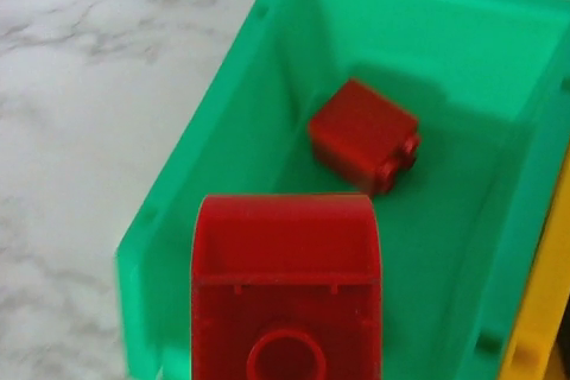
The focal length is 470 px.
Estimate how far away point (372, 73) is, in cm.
21.8
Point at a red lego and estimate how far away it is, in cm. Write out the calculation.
Location: (287, 267)
Opposite edges: (192, 353), (380, 353)
Span in the image = 380 - 192 = 188 px
Physical span ~ 3.2 cm
Distance from the camera = focal length * physical span / span in the image = 470 * 3.2 / 188 = 8.0 cm
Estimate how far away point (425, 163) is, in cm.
22.7
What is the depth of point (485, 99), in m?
0.20
